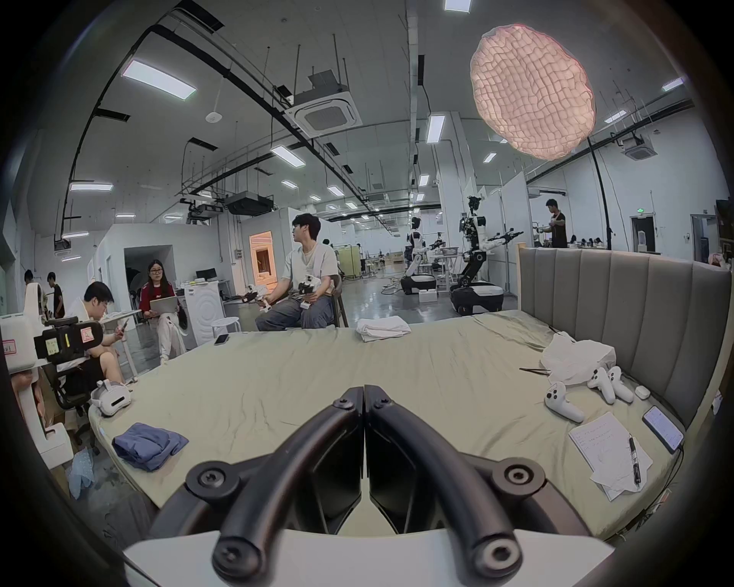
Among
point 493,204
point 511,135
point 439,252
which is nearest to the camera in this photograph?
point 511,135

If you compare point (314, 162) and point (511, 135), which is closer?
point (511, 135)

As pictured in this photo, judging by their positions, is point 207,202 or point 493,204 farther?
point 207,202

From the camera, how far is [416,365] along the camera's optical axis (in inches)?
28.26

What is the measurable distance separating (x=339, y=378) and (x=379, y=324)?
0.433 metres

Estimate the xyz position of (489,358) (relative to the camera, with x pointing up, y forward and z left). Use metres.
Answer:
(-0.225, 0.663, -0.427)

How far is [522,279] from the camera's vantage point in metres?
1.007

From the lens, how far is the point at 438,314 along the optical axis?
280.9 cm

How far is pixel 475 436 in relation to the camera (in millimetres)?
363

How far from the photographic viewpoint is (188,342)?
86.28 inches

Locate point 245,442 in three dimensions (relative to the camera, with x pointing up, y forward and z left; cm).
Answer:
(-36.1, 39.4, 29.6)

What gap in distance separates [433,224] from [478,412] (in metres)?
7.536

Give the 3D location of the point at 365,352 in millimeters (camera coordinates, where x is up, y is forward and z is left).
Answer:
(-242, 873, 9)

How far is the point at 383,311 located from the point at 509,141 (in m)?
2.830

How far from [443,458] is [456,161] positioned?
22.898ft

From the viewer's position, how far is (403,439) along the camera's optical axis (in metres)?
0.064

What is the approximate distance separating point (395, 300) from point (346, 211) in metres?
5.231

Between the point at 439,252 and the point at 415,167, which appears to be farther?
the point at 415,167

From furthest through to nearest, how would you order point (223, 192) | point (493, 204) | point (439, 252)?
point (223, 192), point (439, 252), point (493, 204)

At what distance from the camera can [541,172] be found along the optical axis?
18.729ft

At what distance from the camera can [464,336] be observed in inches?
34.81

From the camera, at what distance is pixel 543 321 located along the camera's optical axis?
817 mm

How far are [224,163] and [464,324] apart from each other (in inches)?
331.56
